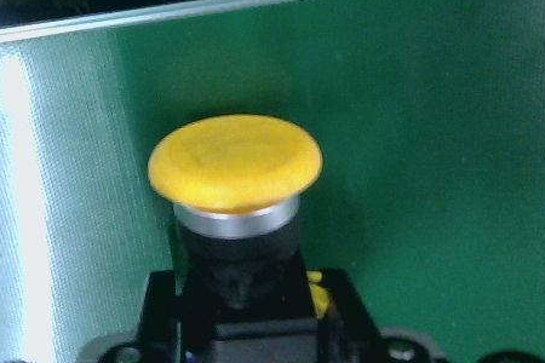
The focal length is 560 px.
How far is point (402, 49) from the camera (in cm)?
14.2
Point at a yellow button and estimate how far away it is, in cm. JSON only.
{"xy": [233, 165], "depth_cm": 13.0}
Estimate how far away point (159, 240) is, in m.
0.156
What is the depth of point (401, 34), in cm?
14.1
